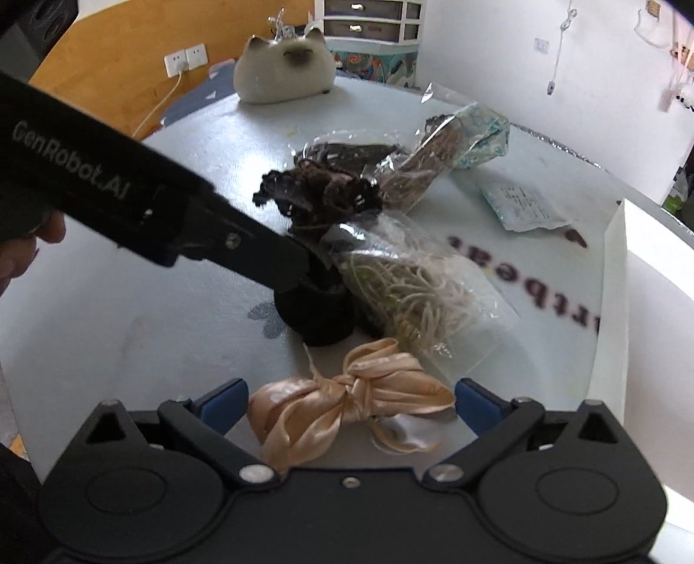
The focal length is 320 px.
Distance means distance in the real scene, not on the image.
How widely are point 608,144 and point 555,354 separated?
1.200 meters

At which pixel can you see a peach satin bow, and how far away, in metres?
(347, 404), 0.143 metres

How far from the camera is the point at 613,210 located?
0.995 feet

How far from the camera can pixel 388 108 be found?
0.424 m

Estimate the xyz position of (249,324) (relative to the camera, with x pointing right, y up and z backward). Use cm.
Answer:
(-6.7, -1.4, -20.1)

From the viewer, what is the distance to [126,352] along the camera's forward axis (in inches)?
7.26

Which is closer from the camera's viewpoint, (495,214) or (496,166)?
(495,214)

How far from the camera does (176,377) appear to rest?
0.580ft

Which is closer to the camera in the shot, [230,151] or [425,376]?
[425,376]

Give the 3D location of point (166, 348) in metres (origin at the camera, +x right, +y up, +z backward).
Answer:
(-0.125, -0.031, -0.188)

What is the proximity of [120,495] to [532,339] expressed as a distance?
0.747 ft

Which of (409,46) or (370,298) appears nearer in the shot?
(370,298)

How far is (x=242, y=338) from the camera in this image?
195 millimetres

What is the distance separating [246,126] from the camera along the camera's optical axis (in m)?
0.387

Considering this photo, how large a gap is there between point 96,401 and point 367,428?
0.600ft

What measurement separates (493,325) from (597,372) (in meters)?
0.086

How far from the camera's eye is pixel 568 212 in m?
0.288

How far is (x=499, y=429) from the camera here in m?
0.071
